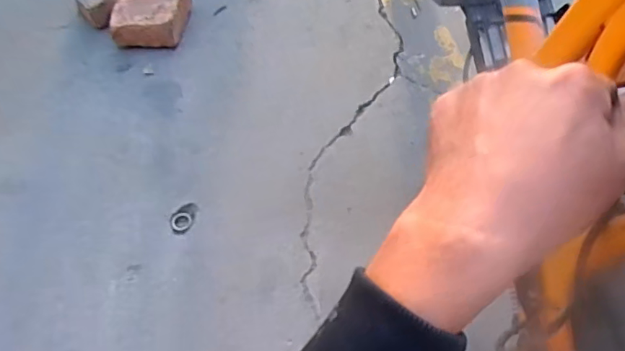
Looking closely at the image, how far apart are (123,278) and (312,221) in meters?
0.271

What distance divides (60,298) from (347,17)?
0.673 m

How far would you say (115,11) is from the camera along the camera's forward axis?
94.2 centimetres

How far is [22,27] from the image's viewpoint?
42.13 inches

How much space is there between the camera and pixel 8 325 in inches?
26.85

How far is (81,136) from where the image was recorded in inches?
33.58

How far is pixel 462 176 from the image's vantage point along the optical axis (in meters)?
0.223

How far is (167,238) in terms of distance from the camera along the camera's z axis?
0.747 m

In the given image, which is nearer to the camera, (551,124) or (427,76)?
(551,124)

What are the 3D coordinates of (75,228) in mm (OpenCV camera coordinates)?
(-350, 79, 785)

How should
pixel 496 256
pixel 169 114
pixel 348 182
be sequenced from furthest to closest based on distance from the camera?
pixel 169 114
pixel 348 182
pixel 496 256

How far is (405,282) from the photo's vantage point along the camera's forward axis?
20.7 cm

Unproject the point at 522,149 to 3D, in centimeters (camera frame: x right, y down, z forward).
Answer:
(9.1, -1.1, 21.6)

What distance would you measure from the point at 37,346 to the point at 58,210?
0.212 metres

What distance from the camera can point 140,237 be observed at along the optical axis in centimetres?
75.5

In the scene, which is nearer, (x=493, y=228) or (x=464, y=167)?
(x=493, y=228)

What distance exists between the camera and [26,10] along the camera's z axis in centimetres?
110.5

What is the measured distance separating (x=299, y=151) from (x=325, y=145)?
42 mm

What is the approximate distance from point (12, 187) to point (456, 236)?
790 mm

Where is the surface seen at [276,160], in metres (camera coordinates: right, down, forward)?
(-0.056, -0.023, 0.813)

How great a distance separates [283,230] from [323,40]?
1.288 feet

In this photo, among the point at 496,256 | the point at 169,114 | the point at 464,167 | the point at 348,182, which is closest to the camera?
the point at 496,256

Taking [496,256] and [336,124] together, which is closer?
[496,256]
